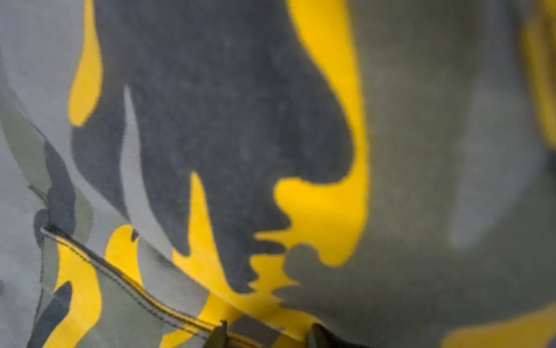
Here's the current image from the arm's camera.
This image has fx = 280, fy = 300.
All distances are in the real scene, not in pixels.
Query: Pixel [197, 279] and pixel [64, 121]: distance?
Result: 2.5 inches
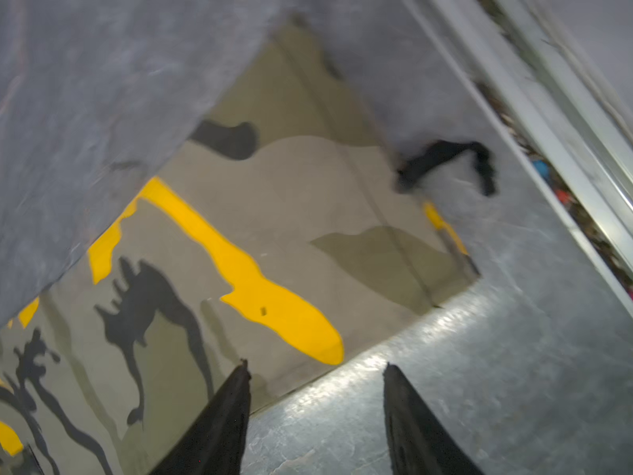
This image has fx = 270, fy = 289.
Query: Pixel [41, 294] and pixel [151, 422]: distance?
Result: 7.0 inches
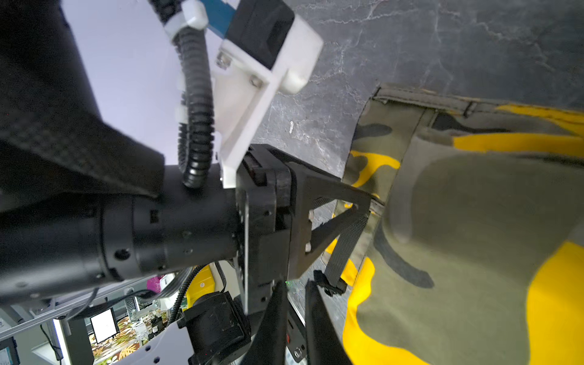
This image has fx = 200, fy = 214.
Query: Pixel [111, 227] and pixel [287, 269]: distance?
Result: 3.4 inches
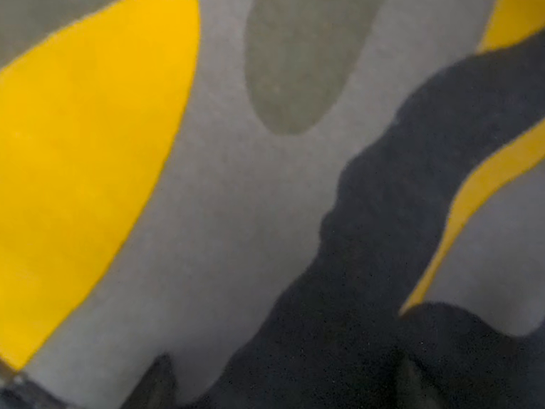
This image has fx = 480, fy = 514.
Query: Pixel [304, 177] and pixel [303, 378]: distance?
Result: 1.5 inches
